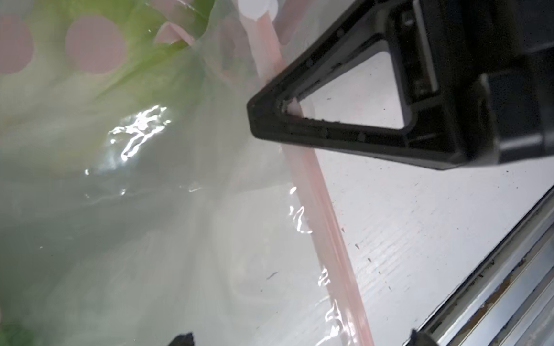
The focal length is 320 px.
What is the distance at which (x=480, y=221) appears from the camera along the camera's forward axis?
30.3 centimetres

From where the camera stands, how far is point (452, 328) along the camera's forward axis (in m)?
0.28

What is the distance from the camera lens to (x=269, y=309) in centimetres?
26.1

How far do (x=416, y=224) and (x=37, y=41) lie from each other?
0.960 ft

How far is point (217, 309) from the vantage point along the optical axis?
255 millimetres

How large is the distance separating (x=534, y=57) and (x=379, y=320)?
24.8 centimetres

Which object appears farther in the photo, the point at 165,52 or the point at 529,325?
the point at 529,325

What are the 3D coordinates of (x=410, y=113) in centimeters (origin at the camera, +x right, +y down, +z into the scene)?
(4.4, -1.8, 10.1)

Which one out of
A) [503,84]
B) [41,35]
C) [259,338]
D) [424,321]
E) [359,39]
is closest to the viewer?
[503,84]

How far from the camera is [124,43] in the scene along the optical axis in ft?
0.54

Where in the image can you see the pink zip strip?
[317,204]

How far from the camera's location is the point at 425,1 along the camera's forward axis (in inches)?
3.63

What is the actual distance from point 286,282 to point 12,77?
0.688ft

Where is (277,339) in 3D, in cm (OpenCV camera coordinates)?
(0.1, 12.5, 25.9)

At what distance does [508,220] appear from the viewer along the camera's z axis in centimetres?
30.9

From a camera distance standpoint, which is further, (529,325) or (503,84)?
(529,325)

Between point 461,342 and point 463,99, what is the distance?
0.925ft

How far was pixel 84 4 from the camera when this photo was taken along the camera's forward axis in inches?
6.34
